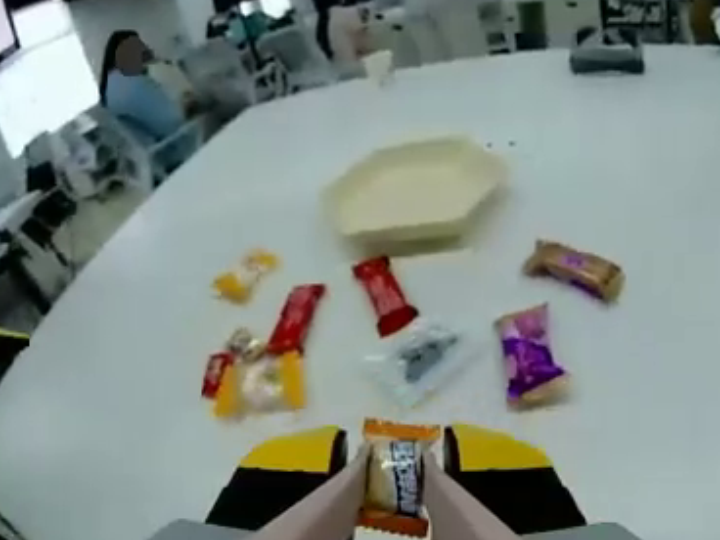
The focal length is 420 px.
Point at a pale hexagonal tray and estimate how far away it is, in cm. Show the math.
Position in the image: (415, 194)
Edge pixels: (325, 213), (504, 179)
Apparent size = √((504 - 325)² + (213 - 179)²) = 182 px
Physical size ≈ 20.4 cm
Depth = focal length · physical size / apparent size = 420 · 20.4 / 182 = 47.1 cm
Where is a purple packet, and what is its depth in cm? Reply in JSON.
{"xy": [527, 351], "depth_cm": 26.2}
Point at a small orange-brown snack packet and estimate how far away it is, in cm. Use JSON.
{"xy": [398, 478], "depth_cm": 8.9}
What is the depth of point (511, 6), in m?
2.584
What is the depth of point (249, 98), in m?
2.187
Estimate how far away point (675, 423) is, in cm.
20.0
